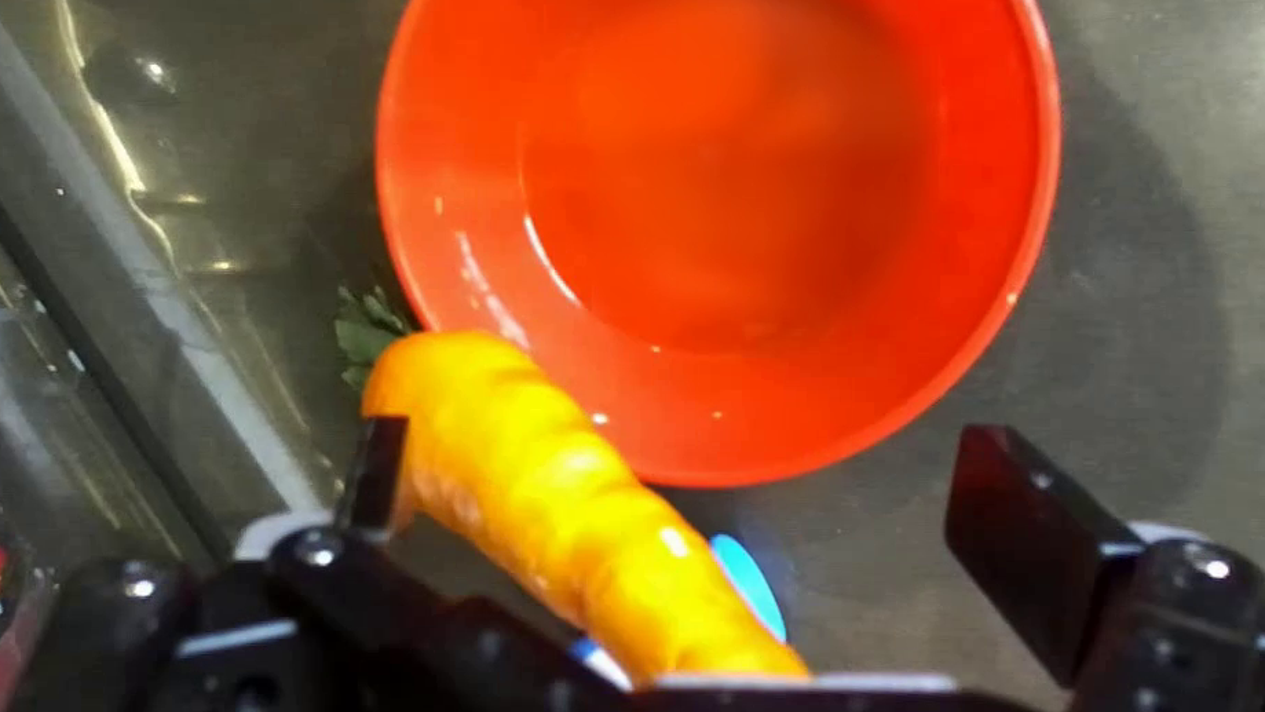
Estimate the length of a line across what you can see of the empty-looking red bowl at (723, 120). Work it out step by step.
Physical size ≈ 14.0 cm
Edge pixels: (379, 171), (1056, 171)
Apparent size = 1056 - 379 = 677 px
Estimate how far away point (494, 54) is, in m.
0.246
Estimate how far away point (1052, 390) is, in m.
0.231
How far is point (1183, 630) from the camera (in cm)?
9.6
